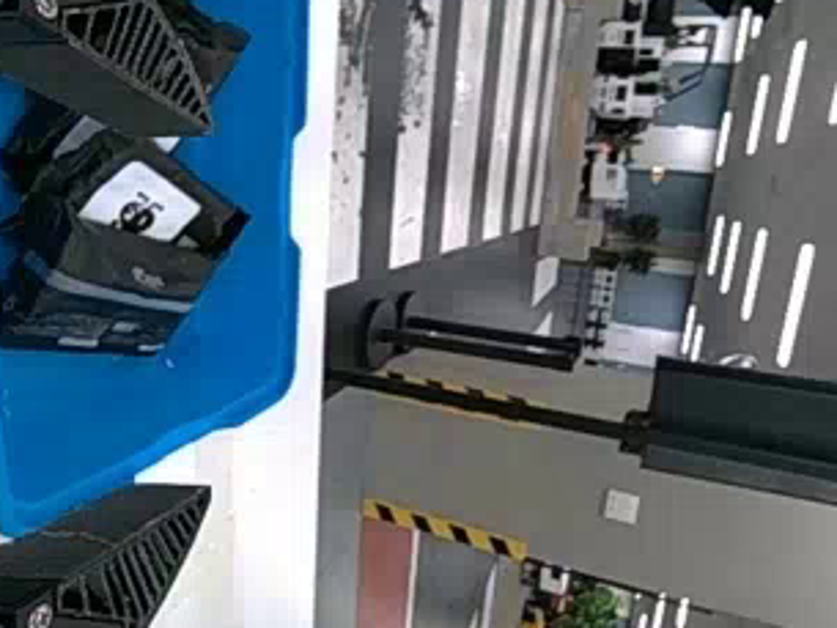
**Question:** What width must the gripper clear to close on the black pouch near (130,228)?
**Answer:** 10.6 centimeters.

